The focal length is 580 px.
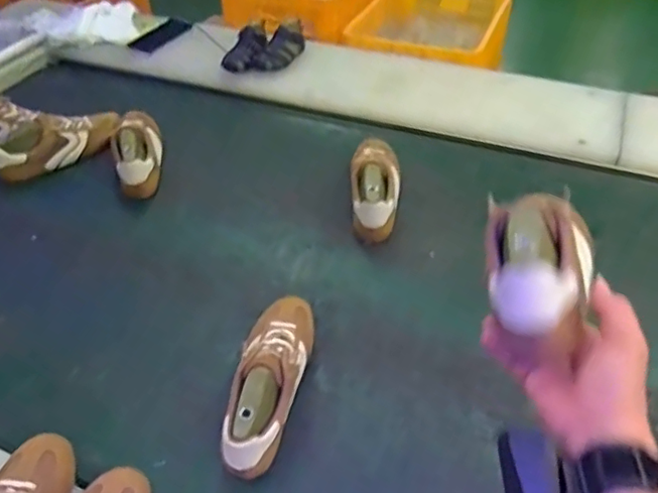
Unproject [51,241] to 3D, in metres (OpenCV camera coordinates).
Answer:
(-0.487, -0.009, 1.012)

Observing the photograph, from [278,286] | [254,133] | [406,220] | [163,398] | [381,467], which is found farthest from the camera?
[254,133]

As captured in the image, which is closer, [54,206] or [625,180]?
[625,180]

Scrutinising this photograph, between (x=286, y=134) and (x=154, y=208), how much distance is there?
0.329 m

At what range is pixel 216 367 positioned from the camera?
2.632 feet

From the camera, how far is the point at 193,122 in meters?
1.239

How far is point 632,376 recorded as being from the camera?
38.2cm

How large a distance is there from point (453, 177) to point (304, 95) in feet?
1.496

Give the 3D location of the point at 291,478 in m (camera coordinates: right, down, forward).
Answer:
(-0.044, 0.274, 0.678)

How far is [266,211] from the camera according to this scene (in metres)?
1.028

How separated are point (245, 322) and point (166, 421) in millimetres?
192

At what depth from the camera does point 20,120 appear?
3.801 feet

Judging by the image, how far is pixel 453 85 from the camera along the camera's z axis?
4.136 ft

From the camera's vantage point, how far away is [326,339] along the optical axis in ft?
2.700

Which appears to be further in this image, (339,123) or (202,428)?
(339,123)

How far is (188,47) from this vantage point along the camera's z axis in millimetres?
1360

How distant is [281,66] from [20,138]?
0.562 metres

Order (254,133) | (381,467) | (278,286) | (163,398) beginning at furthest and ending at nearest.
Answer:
(254,133) > (278,286) > (163,398) > (381,467)

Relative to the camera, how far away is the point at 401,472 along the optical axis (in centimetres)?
66.9

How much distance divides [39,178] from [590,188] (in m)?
1.027

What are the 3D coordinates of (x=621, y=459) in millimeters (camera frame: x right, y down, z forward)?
(176, 128, 346)

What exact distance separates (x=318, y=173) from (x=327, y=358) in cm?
42.5

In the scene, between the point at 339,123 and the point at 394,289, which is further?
the point at 339,123
